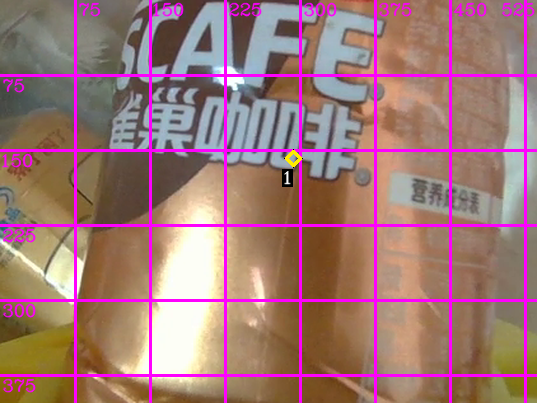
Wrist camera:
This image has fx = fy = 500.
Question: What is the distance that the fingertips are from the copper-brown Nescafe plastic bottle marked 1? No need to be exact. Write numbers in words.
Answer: Two inches

